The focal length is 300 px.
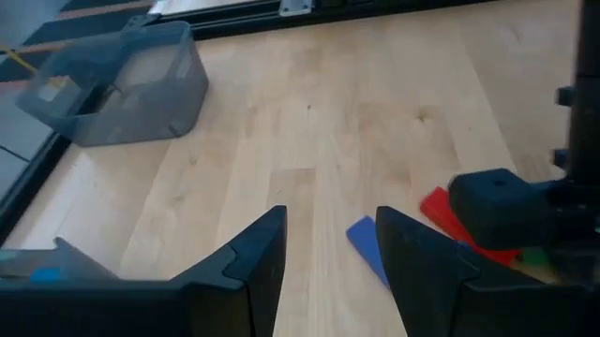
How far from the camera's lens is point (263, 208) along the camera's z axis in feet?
0.99

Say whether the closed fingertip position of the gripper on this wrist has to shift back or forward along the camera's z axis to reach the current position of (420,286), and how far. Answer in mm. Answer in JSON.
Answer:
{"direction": "back", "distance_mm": 36}

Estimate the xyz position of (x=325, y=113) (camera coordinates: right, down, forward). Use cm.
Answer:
(2.8, -7.0, 36.5)

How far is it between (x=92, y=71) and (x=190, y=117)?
0.691 feet

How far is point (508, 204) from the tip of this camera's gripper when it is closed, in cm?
12.6

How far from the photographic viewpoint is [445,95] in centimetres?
34.8

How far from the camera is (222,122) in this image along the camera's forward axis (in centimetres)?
38.9

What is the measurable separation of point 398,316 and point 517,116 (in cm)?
24.2

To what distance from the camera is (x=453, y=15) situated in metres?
0.44

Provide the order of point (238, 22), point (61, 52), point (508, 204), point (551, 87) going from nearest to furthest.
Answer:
point (508, 204) → point (551, 87) → point (61, 52) → point (238, 22)

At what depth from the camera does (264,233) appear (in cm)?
8.2

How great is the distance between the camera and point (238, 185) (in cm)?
32.5

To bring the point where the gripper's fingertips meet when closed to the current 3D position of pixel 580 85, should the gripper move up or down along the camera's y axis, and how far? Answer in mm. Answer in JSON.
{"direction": "up", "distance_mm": 65}

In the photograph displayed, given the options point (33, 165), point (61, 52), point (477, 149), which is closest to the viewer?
point (477, 149)

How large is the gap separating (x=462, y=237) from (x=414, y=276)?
194 millimetres

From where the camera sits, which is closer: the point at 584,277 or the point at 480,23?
the point at 584,277

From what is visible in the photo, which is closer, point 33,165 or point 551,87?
point 551,87

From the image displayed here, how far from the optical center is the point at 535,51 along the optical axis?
36.5cm

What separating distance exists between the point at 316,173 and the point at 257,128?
104 mm

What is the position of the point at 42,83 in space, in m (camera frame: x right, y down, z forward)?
(-0.332, -0.113, 0.384)

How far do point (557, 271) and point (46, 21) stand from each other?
415.3cm

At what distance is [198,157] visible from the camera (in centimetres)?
36.1

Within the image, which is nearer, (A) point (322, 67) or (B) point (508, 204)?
(B) point (508, 204)

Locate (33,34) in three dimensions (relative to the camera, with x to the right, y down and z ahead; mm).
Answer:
(-2515, -1290, 2813)

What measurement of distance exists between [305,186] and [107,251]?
0.694ft

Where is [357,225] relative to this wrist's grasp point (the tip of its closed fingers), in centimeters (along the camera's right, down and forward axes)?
(3.7, 2.7, 15.1)

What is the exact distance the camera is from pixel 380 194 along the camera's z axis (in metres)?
0.29
